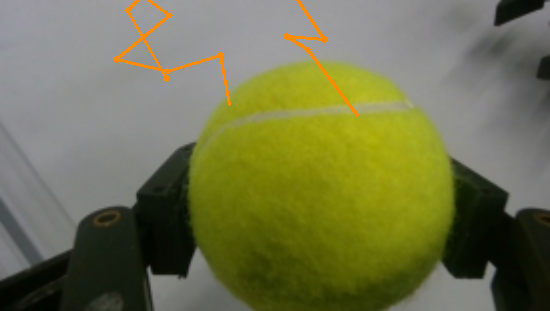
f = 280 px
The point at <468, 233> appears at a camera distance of 2.9 in.
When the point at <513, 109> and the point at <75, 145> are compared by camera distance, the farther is the point at <513, 109>.
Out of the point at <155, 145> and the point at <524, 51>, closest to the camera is the point at <155, 145>.
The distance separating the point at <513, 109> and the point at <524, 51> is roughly 3.7 in.
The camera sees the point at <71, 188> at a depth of 6.7 in.
